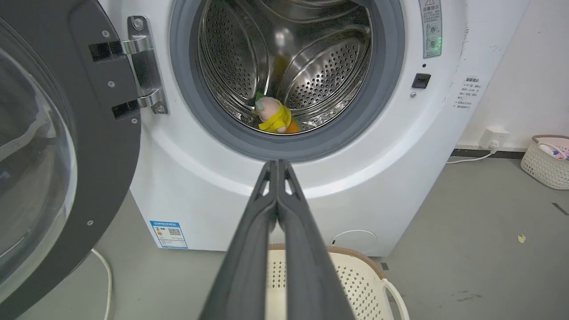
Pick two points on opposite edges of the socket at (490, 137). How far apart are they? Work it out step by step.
Real span ≈ 11.0 cm
Opposite edges: (482, 133), (503, 144)
Span in pixels = √((503 − 482)² + (144 − 133)²) = 24 px
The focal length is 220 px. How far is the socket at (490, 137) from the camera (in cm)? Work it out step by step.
Depth = focal length × real span / span in pixels = 220 × 11.0 / 24 = 100.8 cm
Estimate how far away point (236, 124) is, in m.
0.455
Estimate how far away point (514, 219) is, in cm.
72.2
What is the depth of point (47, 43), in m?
0.203
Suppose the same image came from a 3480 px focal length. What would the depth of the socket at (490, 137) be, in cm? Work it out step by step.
Depth = focal length × real span / span in pixels = 3480 × 11.0 / 24 = 1595.0 cm
